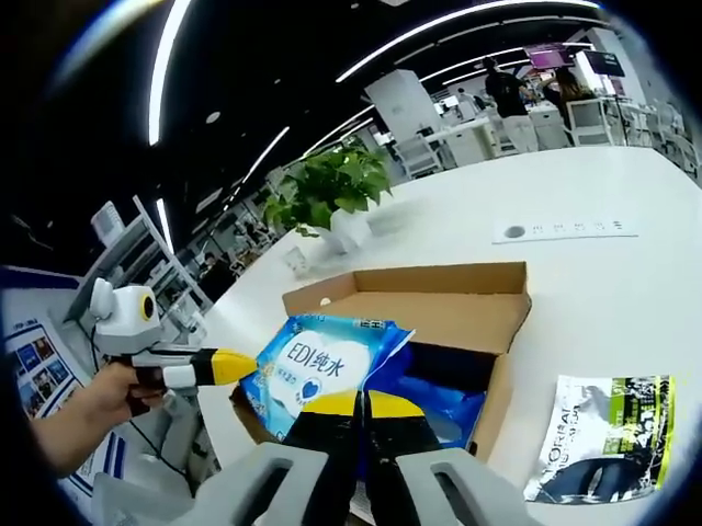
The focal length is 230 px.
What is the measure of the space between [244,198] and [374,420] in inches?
264.24

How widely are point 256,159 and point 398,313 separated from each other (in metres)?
6.126

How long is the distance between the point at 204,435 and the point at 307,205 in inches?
69.27

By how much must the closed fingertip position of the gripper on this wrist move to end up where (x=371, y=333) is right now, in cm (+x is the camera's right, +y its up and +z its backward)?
(-0.5, 2.0, -3.1)

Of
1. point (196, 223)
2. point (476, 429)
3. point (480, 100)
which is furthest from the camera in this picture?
point (196, 223)

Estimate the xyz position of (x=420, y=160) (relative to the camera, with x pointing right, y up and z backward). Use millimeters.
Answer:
(802, 1662, -2785)

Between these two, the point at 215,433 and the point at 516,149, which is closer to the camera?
the point at 215,433

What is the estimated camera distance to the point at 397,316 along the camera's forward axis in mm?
259

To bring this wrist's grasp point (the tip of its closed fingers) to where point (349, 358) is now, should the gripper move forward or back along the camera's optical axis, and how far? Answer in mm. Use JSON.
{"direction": "forward", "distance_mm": 25}

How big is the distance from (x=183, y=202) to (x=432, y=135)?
5127mm

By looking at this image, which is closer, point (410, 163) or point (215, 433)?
point (215, 433)

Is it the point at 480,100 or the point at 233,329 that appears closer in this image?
the point at 233,329

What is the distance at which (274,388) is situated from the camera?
168 millimetres

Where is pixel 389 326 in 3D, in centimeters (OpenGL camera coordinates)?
(1.9, -3.0, -15.5)

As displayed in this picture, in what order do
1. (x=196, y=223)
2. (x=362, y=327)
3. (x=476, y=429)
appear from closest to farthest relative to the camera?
(x=476, y=429) → (x=362, y=327) → (x=196, y=223)

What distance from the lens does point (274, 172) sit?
552.5 cm

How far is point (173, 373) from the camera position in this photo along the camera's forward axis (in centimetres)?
14.0

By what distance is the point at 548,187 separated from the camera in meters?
0.379

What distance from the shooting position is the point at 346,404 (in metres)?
0.087

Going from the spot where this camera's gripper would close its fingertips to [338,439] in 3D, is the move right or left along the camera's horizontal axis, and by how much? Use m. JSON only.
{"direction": "left", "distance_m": 0.019}

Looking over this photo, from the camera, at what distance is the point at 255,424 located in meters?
0.216

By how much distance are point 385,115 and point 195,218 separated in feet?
17.928

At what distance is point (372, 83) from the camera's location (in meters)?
3.906

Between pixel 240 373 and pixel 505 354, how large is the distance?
220 millimetres

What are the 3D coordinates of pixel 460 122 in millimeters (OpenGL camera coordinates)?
(2118, 3458, -3798)

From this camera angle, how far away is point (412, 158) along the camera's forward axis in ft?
9.251

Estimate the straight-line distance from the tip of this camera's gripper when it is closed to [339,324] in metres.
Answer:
0.065
